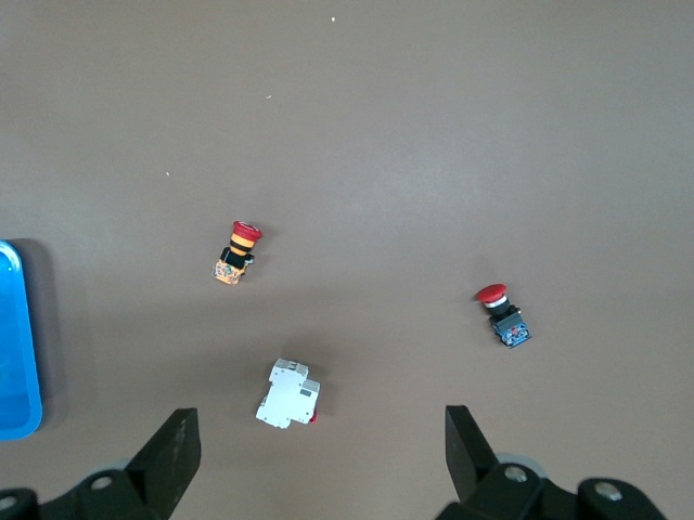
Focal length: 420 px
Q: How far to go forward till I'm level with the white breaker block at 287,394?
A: About 35.4 cm.
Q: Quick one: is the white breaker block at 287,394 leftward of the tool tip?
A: Yes.
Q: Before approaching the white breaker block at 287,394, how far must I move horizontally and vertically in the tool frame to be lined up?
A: Left: 6.4 cm / down: 15.2 cm.
